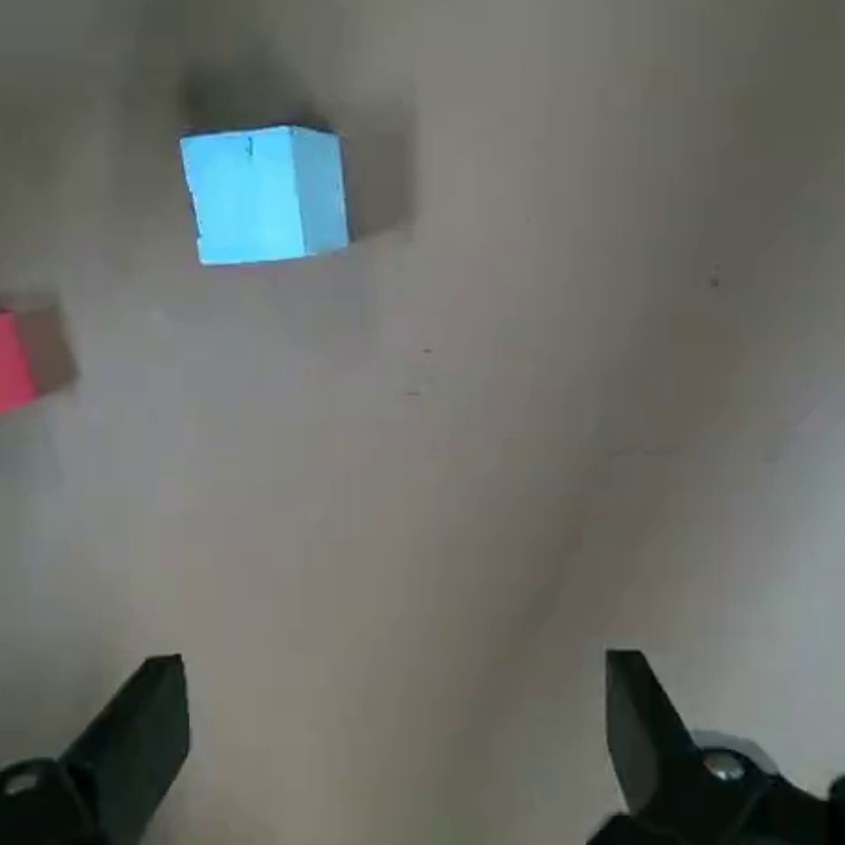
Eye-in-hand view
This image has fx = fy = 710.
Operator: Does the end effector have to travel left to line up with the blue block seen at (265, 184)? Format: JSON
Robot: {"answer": true}
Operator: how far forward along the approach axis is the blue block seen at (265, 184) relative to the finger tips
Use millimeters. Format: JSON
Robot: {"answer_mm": 202}
